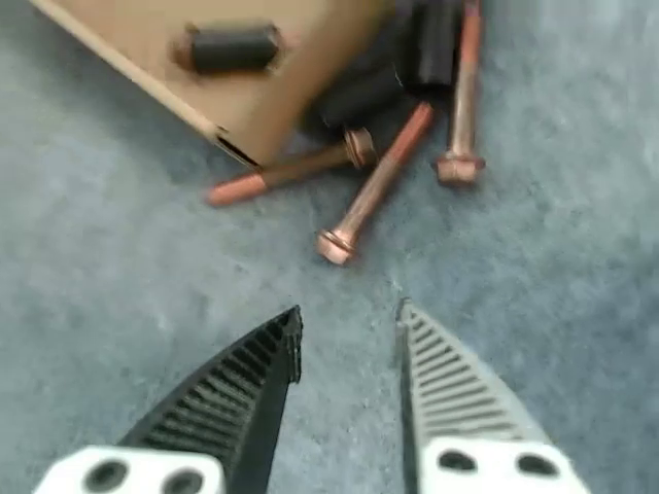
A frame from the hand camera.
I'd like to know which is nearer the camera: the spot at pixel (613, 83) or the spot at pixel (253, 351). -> spot at pixel (253, 351)
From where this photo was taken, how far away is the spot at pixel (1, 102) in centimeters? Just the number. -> 24.5
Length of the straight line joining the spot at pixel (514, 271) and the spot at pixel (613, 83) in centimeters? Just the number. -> 8.3
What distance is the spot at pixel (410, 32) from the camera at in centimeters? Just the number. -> 19.9
